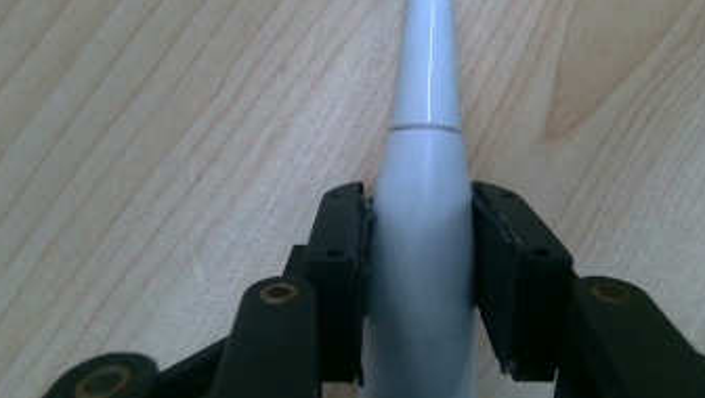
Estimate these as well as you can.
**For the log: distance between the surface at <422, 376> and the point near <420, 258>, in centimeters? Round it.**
They're about 2 centimeters apart.

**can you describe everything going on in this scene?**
a black gripper has its two jaws closed around a smooth, pale bluish-white object that narrows toward the top. behind it is a light wooden surface with visible grain lines. nothing else is sitting on the part of the surface in view.

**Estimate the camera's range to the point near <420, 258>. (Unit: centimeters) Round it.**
It's roughly 8 centimeters from the lens.

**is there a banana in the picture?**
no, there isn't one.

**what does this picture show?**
it shows a pale, tapered object held between two black gripper jaws over a light wood surface.

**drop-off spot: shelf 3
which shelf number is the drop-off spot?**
the drop-off spot is shelf 3.

